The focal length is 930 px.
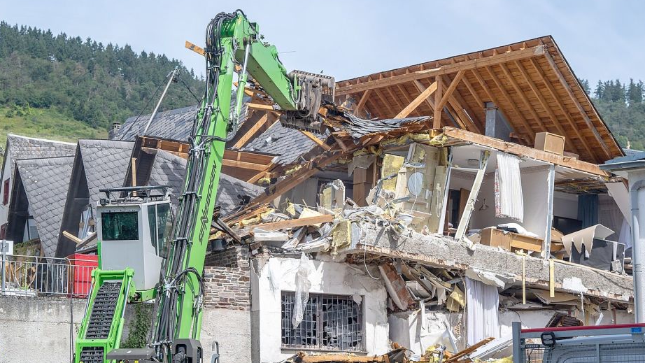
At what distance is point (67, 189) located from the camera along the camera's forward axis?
27639mm

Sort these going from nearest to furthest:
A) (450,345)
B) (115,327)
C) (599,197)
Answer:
(115,327)
(450,345)
(599,197)

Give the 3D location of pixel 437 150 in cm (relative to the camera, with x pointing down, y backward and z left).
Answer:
(-79, -2413, -297)

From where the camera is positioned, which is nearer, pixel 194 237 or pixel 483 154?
pixel 194 237

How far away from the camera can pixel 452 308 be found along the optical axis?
22.6 m

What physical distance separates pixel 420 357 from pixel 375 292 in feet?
7.82

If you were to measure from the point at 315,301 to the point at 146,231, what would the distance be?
629 cm

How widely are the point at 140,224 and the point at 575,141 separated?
14203 millimetres

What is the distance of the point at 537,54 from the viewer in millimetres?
23104

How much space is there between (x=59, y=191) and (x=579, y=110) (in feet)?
49.8

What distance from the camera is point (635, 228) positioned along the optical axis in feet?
52.3

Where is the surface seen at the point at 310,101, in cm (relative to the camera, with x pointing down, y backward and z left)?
(-190, -2207, 29)

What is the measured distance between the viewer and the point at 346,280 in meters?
22.1

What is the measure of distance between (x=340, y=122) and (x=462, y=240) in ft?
14.0

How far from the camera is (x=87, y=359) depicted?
1463 centimetres

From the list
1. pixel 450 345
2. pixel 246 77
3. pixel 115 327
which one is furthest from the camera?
pixel 450 345

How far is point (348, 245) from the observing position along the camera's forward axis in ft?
69.4

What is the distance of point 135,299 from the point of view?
52.5 feet

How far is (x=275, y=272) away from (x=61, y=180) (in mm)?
10170

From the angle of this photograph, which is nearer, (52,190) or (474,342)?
(474,342)

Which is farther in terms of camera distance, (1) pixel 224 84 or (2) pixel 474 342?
(2) pixel 474 342

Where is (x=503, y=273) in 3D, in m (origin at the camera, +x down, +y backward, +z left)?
(2.27, -22.98, -4.44)

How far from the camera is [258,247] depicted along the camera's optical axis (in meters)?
21.5
